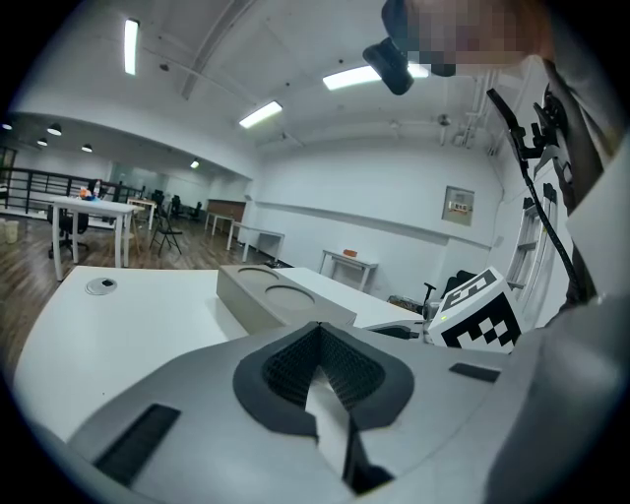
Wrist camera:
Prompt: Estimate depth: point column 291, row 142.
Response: 10.9 ft

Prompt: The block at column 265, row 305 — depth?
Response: 0.6 ft

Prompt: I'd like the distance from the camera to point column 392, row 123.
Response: 5.7 ft

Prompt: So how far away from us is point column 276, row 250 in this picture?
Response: 12.2 ft

